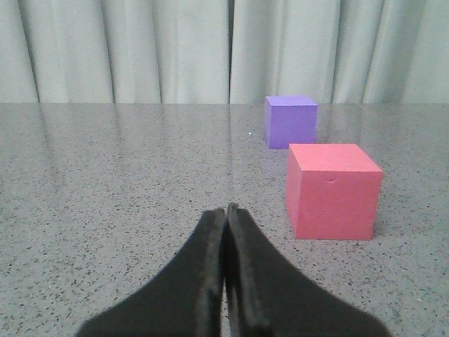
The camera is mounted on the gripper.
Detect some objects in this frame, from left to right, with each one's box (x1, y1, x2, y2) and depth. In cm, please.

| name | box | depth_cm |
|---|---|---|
| white curtain | [0, 0, 449, 103] | 68.9 |
| purple cube | [264, 95, 318, 149] | 45.3 |
| red cube | [286, 144, 383, 240] | 25.8 |

